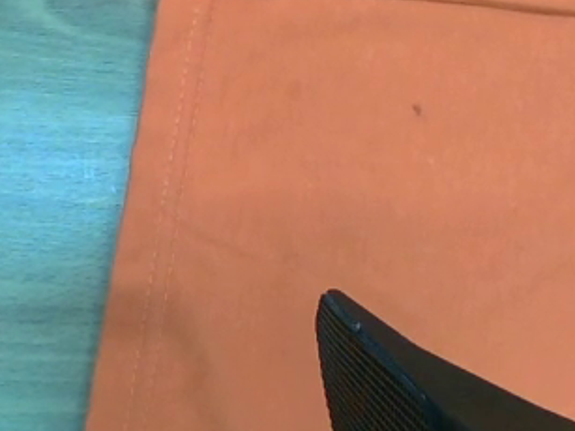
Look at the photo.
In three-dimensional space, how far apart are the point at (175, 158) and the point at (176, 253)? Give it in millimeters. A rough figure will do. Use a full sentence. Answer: The 3D distance between the point at (175, 158) and the point at (176, 253) comes to 30 millimetres.
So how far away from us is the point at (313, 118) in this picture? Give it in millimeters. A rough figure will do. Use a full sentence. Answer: The distance between the lens and the point at (313, 118) is 240 millimetres.
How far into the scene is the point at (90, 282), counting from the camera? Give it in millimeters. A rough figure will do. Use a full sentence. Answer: As far as I can tell, the point at (90, 282) is 227 millimetres from the camera.
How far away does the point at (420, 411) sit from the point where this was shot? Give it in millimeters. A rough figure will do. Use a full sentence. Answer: Relative to the camera, the point at (420, 411) sits at a depth of 91 millimetres.
